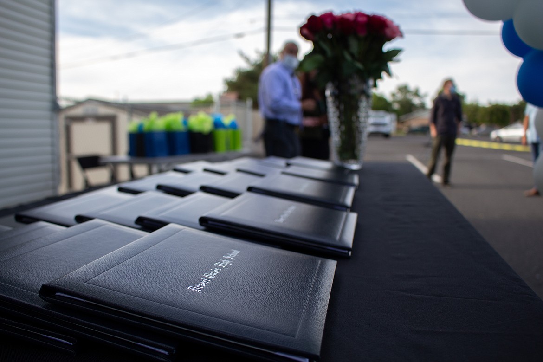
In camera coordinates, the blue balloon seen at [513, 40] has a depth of 2.67 metres.
